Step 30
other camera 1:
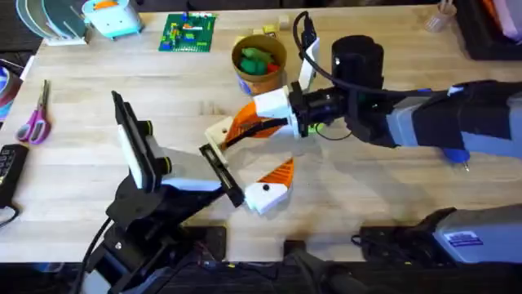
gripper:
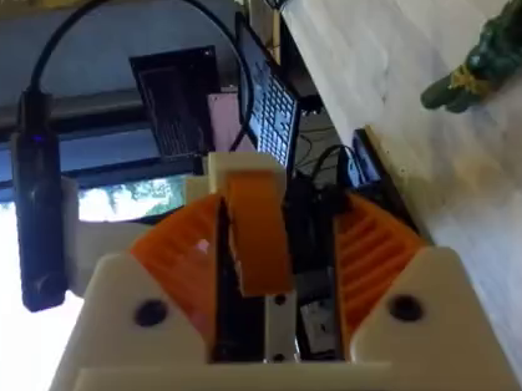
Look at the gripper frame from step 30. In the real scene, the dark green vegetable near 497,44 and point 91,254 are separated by 283 millimeters, point to point.
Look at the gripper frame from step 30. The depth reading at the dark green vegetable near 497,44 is 234 millimeters.
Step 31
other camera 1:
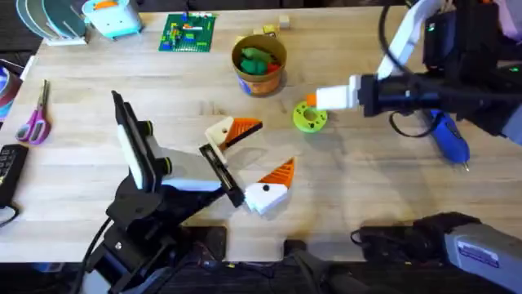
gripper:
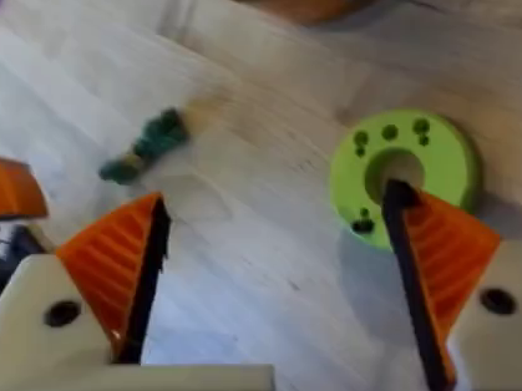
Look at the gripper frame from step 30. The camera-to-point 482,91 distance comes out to 274 millimeters.
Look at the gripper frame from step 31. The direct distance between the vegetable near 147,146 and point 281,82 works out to 142 millimeters.
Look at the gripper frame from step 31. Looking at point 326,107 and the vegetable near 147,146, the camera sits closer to point 326,107.
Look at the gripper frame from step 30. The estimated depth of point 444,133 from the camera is 348 millimeters.
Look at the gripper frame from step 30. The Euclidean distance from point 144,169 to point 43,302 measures 3695 millimeters.
